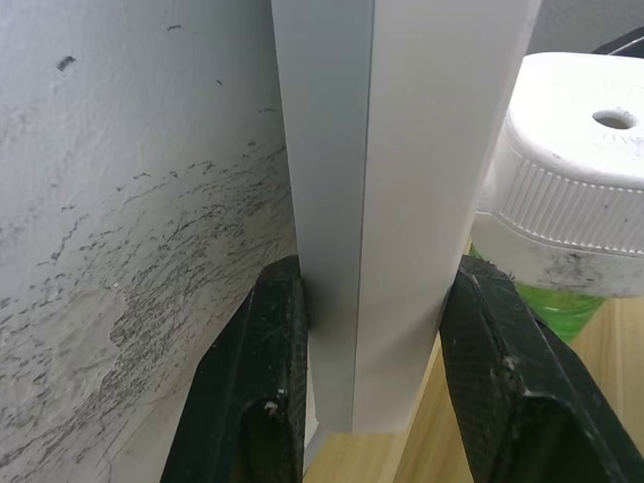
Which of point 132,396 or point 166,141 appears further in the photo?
point 132,396

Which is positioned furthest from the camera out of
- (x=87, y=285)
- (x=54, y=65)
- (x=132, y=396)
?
(x=132, y=396)

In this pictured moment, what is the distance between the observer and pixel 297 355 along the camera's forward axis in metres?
0.07

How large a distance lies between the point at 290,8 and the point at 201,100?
26 mm

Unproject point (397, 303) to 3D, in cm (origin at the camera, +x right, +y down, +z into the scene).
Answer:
(1.4, 1.1, 8.1)

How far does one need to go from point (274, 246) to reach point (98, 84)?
0.210ft

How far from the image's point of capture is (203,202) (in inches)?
3.31

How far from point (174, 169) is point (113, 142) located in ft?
0.04

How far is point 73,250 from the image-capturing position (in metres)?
0.07

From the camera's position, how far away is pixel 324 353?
95 mm

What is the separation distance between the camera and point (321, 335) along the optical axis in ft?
0.30

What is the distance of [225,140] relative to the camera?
81 millimetres

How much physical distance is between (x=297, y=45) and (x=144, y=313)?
58mm

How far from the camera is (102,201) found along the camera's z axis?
6.7cm

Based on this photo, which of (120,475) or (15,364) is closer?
(15,364)

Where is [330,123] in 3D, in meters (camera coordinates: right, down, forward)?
(0.001, -0.016, 0.061)

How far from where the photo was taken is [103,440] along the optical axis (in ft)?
0.32

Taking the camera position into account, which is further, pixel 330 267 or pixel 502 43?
pixel 330 267

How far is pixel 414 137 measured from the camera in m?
0.06

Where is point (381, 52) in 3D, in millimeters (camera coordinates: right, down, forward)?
(7, -23, 54)

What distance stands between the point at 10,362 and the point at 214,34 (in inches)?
2.36

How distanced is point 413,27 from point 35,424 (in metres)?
0.09

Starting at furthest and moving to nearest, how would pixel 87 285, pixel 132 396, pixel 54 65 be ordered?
pixel 132 396 > pixel 87 285 > pixel 54 65
